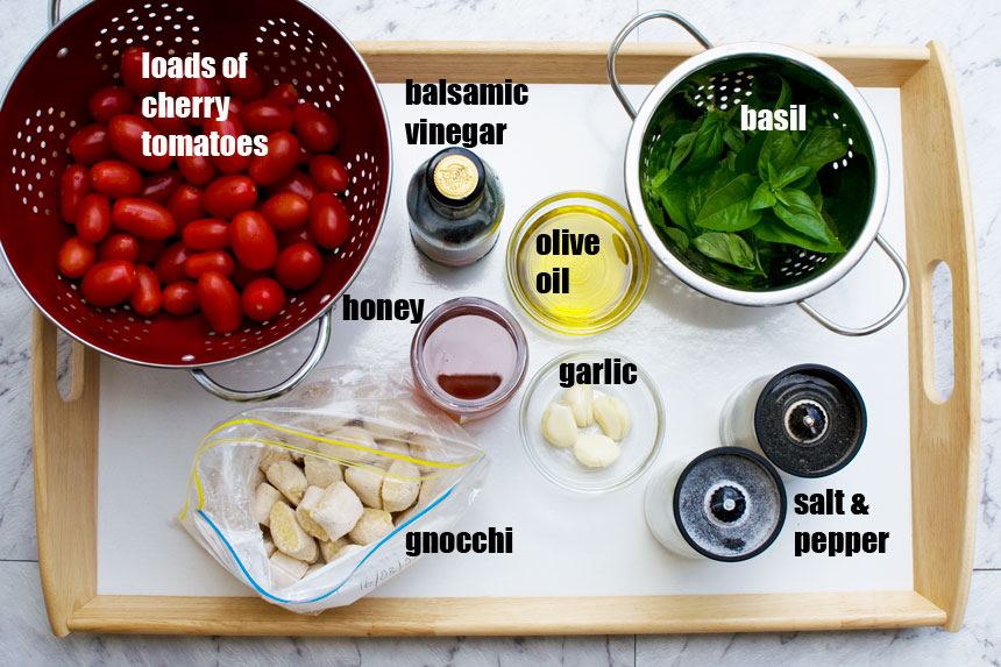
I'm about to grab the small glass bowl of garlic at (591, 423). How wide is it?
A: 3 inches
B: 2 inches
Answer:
A
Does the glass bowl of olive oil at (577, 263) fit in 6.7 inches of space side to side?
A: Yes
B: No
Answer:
A
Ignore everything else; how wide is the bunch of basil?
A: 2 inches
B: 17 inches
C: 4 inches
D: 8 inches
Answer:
C
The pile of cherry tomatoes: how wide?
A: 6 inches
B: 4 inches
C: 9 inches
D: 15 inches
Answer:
A
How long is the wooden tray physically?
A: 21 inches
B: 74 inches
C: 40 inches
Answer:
A
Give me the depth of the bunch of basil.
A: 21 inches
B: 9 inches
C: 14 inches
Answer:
A
